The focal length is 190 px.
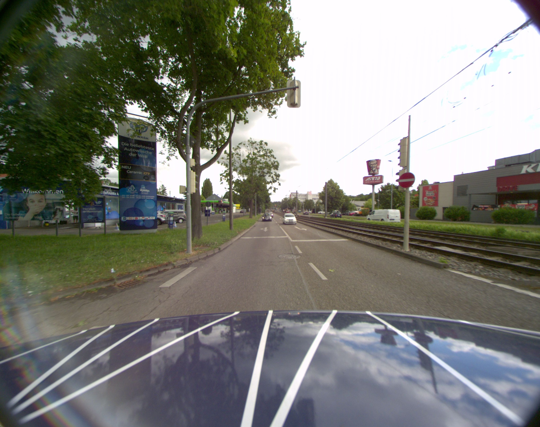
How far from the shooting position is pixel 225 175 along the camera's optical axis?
35.1m

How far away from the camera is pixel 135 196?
12.2 m

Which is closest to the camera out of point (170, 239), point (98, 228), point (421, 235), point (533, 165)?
point (170, 239)

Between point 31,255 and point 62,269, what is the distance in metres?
3.25

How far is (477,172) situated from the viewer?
29465 millimetres

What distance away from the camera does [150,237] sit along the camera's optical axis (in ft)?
37.9

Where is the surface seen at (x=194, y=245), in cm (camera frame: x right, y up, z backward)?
(-352, -137, -877)

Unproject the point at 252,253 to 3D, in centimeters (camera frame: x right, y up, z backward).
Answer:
(-80, -163, -811)

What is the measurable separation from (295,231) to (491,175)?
33447mm

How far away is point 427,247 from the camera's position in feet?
24.4

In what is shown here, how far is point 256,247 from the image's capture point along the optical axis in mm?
9444

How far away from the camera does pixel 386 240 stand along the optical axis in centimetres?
983

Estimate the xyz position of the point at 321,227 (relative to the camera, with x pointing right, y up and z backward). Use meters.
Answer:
(4.56, -1.06, -17.28)

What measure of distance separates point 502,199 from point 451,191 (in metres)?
6.62

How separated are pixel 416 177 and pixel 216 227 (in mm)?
15223

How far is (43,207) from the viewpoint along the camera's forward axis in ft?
34.8

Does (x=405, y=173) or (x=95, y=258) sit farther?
(x=405, y=173)

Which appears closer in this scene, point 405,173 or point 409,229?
point 405,173

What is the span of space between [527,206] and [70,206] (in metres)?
39.8

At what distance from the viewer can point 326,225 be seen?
19285mm

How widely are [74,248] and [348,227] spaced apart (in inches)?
724

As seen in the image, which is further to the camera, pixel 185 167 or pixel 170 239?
pixel 170 239

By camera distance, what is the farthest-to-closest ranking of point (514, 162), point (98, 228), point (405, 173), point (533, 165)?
1. point (514, 162)
2. point (533, 165)
3. point (98, 228)
4. point (405, 173)
